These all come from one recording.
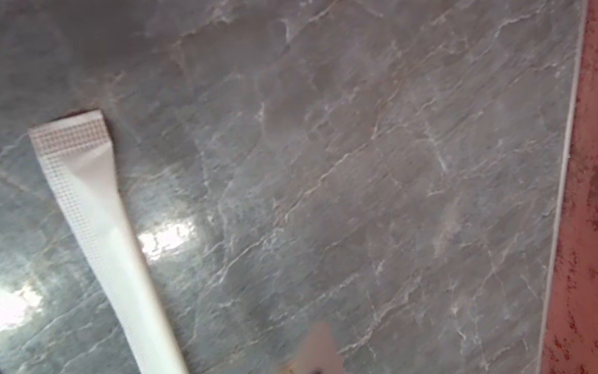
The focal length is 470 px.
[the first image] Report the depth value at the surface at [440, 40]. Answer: 14.8 cm
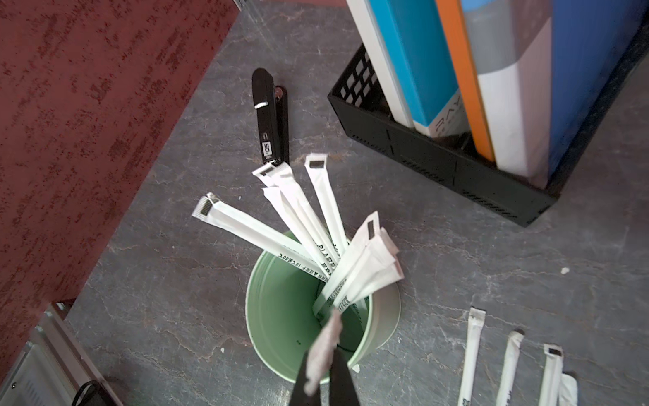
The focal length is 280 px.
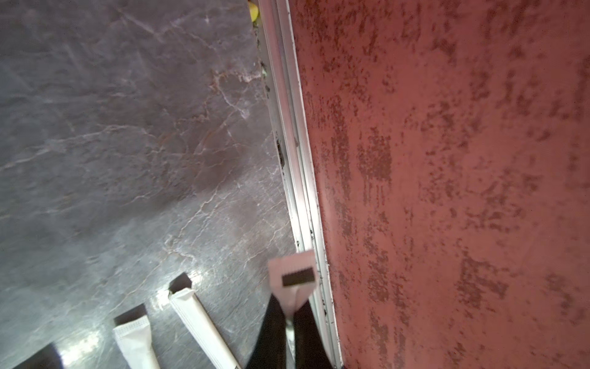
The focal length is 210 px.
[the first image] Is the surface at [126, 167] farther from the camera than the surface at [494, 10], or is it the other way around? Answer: the surface at [494, 10]
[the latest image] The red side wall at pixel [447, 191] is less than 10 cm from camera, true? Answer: no
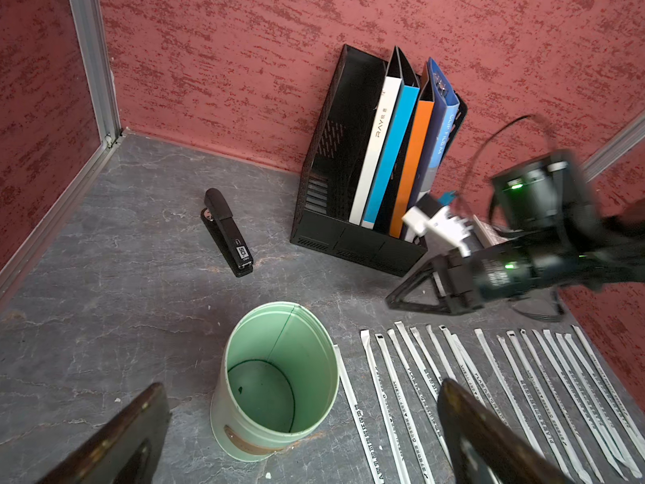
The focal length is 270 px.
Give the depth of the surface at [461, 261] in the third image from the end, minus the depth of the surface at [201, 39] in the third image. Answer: 20.6 cm
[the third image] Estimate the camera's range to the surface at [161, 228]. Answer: 11.2 cm
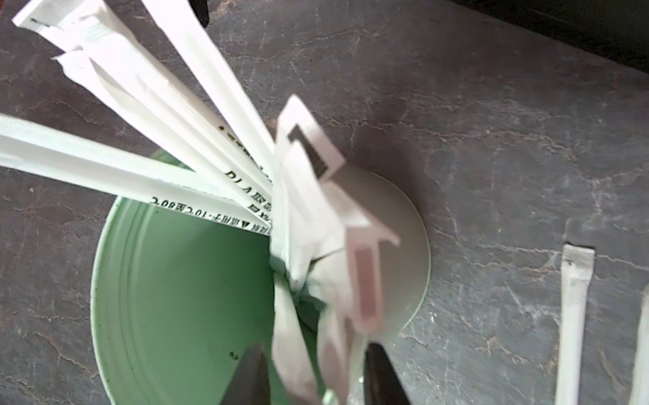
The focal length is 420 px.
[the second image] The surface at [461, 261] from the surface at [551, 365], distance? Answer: 11.5 cm
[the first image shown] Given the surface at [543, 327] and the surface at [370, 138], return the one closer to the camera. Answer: the surface at [370, 138]
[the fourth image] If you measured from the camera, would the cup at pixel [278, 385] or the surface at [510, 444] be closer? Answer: the surface at [510, 444]
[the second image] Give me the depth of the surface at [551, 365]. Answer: 25.7 cm
